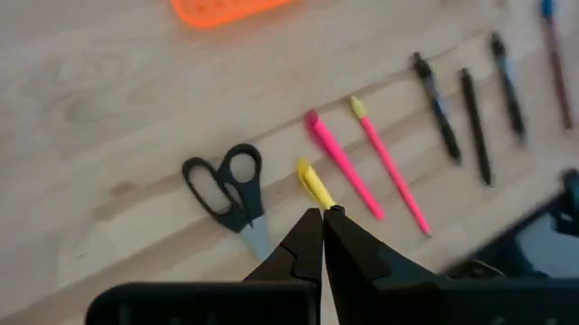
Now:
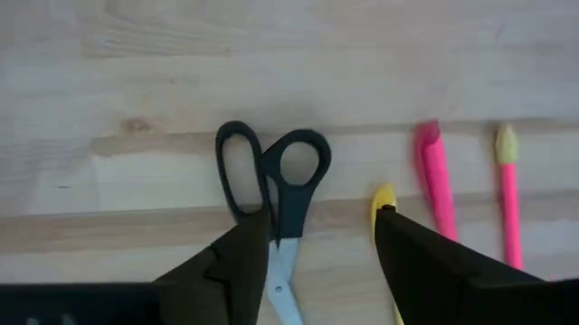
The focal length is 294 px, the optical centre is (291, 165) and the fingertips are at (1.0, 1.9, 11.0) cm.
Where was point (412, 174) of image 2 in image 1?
[314, 145]
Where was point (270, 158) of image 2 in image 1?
[223, 171]
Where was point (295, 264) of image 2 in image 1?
[267, 232]
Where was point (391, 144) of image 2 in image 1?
[293, 132]
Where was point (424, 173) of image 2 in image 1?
[320, 142]
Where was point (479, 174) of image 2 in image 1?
[351, 129]
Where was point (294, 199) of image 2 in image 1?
[249, 191]
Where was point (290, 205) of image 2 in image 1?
[249, 196]
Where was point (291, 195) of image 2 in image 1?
[246, 189]
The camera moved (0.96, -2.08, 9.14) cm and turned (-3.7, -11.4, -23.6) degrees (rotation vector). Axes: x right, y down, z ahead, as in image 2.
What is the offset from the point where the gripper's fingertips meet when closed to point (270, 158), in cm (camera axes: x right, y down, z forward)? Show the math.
Match in image 1: (223, 171)
Lens distortion: small
Without the rotation = (223, 171) rotated by (3.7, 11.4, 23.6) degrees = (288, 137)
Shift in y = 137 - 158 = -21 px
Pixels from centre = 137 - 165 = -28 px
Depth = (focal length * move down - pixels from centre * move ahead) / shift = (294 * (-2.08) - (-28) * 9.14) / (-21) = (-611.52 - (-255.92)) / (-21) = -355.6 / (-21) = 16.9 cm
Right of the camera = (x - centre x) * depth / focal length = (270 - 291) * 16.9 / 294 = -1.2 cm
Down from the camera = (y - centre y) * depth / focal length = (158 - 165) * 16.9 / 294 = -0.4 cm
From the fingertips = (right, down, depth) - fingertips = (-1.2, -0.4, 16.9) - (1.0, 1.9, 11.0) = (-2.2, -2.3, 5.9) cm
Between the fingers? no
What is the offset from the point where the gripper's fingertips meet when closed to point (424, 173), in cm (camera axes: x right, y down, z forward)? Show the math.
Match in image 1: (320, 142)
Lens distortion: small
Without the rotation = (320, 142) rotated by (3.7, 11.4, 23.6) degrees = (391, 148)
Shift in x = 391 - 424 = -33 px
Pixels from centre = 391 - 291 = 100 px
Depth = (focal length * move right - pixels from centre * move ahead) / shift = (294 * 0.96 - 100 * 9.14) / (-33) = (282.24 - 914) / (-33) = -631.76 / (-33) = 19.1 cm
Right of the camera = (x - centre x) * depth / focal length = (424 - 291) * 19.1 / 294 = 8.6 cm
Down from the camera = (y - centre y) * depth / focal length = (173 - 165) * 19.1 / 294 = 0.5 cm
From the fingertips = (right, down, depth) - fingertips = (8.6, 0.5, 19.1) - (1.0, 1.9, 11.0) = (7.6, -1.4, 8.1) cm
Between the fingers? no
